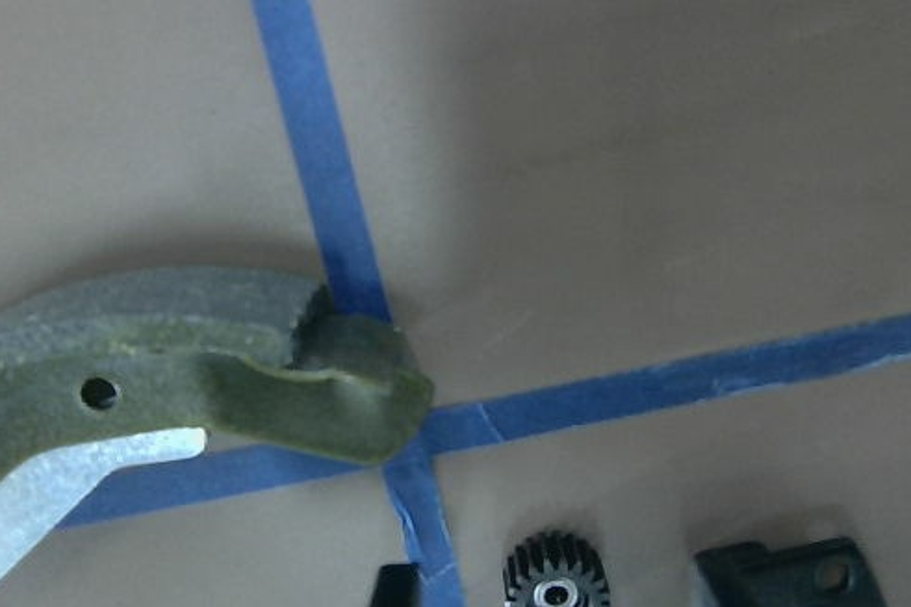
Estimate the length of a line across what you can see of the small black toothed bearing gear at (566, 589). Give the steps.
Actual span ≈ 2.3 cm
Edges: (505, 589), (609, 589)
Span in the image = 609 - 505 = 104 px
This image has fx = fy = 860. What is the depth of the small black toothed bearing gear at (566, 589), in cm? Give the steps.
Depth = focal length * actual span / span in the image = 860 * 2.3 / 104 = 19.0 cm
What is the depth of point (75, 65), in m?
0.159
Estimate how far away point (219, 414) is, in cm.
15.3
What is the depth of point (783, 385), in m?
0.183
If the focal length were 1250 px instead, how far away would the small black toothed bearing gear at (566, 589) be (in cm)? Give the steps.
Depth = focal length * actual span / span in the image = 1250 * 2.3 / 104 = 27.6 cm
